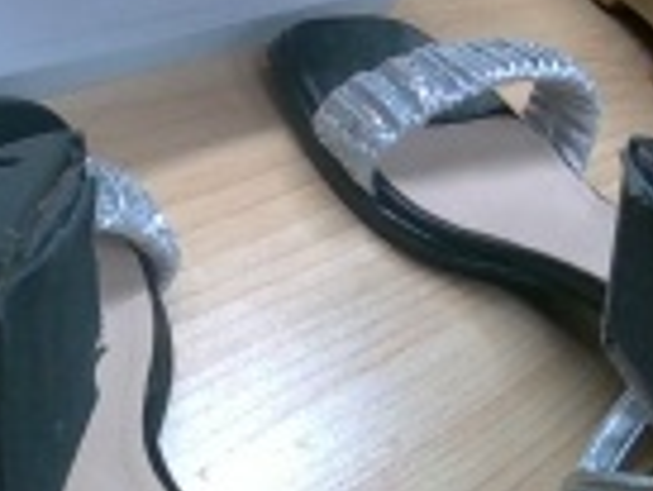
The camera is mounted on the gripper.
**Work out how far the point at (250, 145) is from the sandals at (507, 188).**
8.7 centimeters

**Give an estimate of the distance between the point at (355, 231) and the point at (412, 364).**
5.1 centimeters

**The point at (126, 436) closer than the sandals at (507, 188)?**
Yes

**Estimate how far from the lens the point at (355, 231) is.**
33.1 centimeters

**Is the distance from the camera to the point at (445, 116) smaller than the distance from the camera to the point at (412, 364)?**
No

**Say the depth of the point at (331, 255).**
32.0 centimeters

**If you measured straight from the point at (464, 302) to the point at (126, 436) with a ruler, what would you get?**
13.7 centimeters

